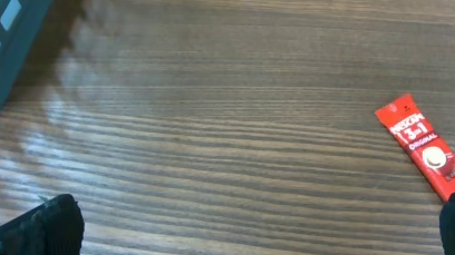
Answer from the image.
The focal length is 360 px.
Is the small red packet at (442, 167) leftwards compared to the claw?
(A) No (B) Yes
(A) No
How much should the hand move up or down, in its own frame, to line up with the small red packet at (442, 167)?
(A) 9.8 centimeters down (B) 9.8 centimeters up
(A) 9.8 centimeters down
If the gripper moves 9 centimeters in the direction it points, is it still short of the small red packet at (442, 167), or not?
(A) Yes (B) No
(A) Yes
